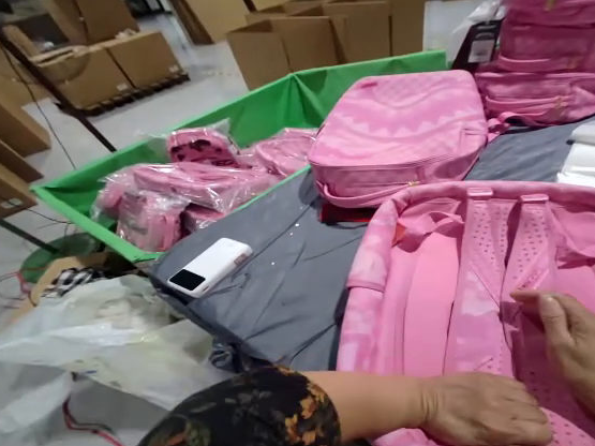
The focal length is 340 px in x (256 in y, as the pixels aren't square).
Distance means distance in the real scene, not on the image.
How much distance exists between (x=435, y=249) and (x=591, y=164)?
0.470 metres

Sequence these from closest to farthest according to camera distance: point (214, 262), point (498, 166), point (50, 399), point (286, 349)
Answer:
point (286, 349) → point (214, 262) → point (498, 166) → point (50, 399)

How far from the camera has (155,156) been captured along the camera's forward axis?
6.132 feet

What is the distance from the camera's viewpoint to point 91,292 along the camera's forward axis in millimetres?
882

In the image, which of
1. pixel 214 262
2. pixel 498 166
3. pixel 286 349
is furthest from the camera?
pixel 498 166

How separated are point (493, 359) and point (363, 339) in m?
0.141

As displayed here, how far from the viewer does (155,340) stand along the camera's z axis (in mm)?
720

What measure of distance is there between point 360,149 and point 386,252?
355mm

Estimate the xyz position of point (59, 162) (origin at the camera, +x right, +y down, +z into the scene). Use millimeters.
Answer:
(-2119, -702, 3350)

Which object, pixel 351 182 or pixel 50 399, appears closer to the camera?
pixel 351 182

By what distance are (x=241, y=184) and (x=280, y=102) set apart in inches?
54.28

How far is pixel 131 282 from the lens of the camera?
0.896m

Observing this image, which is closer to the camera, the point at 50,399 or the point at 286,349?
the point at 286,349

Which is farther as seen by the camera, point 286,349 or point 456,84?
point 456,84

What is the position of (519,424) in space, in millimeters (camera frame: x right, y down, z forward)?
(187, 226, 246)

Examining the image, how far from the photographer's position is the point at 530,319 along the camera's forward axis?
13.31 inches

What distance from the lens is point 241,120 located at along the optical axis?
2.103 meters

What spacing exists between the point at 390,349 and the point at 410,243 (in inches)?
7.46

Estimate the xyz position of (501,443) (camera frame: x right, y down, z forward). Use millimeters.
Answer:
(169, 242, 240)

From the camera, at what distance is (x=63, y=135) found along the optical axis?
13.908 ft

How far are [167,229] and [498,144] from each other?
3.298 feet

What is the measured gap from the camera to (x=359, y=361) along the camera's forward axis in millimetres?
350

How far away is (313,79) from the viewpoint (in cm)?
215.5
